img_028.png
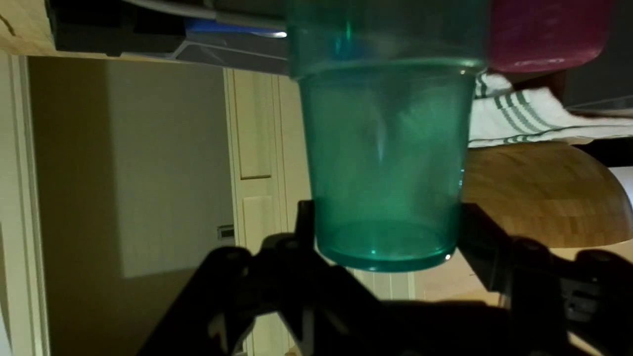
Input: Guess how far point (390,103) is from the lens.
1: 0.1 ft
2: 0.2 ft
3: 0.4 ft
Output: 3
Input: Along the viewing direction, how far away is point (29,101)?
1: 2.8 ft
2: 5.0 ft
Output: 2
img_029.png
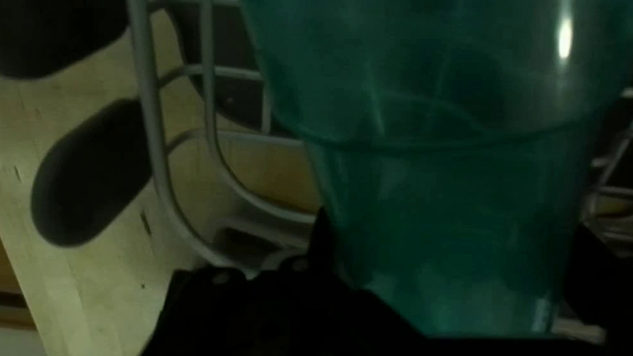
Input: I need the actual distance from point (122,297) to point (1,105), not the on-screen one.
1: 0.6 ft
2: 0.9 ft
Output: 1
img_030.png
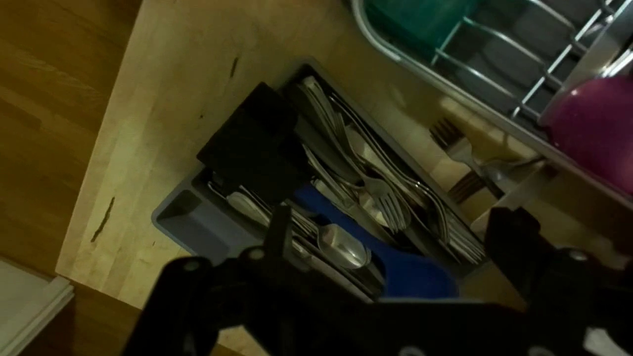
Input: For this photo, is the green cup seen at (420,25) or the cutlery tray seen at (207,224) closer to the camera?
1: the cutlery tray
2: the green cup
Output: 2
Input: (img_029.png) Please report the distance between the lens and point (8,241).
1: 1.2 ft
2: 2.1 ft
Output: 1
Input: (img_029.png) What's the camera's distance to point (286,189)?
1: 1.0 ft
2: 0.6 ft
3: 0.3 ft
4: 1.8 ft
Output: 1
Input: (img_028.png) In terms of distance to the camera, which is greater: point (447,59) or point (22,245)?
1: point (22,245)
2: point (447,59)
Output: 1
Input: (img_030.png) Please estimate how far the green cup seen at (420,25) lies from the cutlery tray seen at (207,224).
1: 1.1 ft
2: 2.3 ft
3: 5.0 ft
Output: 1
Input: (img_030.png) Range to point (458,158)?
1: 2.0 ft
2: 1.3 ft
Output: 2
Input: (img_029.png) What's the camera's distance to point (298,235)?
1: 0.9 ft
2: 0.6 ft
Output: 1
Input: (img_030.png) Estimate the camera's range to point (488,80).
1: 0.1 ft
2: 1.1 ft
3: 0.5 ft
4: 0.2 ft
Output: 2
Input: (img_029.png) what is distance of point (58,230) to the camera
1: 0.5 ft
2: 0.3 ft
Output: 1
